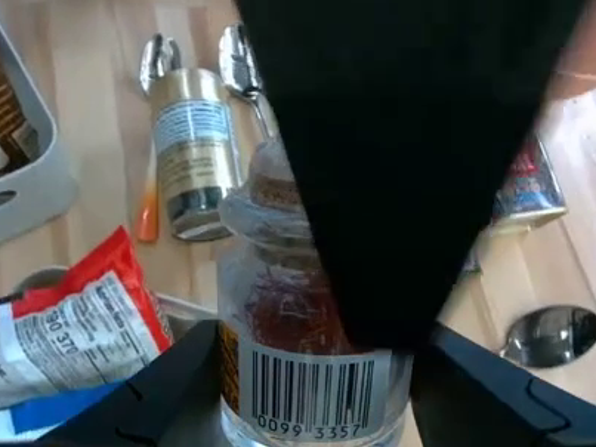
I need the offset from my fingertips to the can at <195, 141> along my own left/right, up/down and forward/back axes. The move is 6.4 centimeters left, 1.9 centimeters up and 23.4 centimeters forward.
How far are you from the spice jar at <314, 390>? Measure from the fingertips. My estimate: 2.8 centimeters.
Moving forward 5.3 centimeters along where it's aimed, does the hand stay short of the red ramen packet at <70, 338>? (yes/no) Yes
Is the red ramen packet at <70, 338> left or right of the gripper, and by how much? Something like 10.9 centimeters left.
